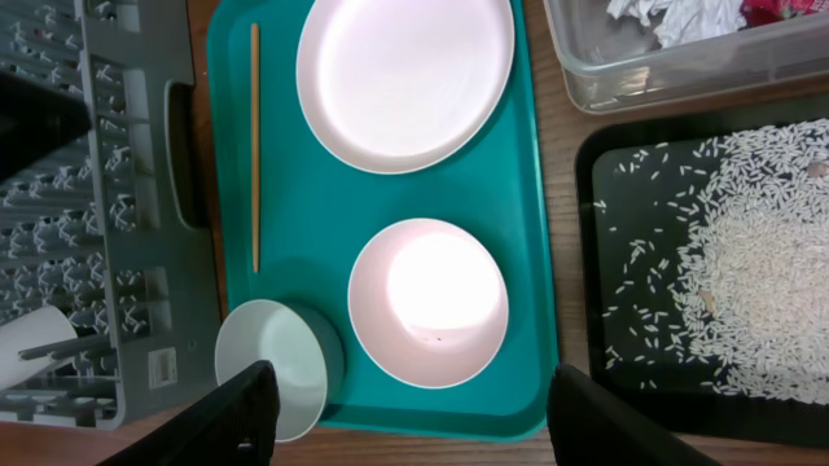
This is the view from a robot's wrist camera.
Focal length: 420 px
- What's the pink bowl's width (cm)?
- 11.9cm.
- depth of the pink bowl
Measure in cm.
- 33.6cm.
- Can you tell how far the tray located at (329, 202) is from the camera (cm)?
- 37.9cm.
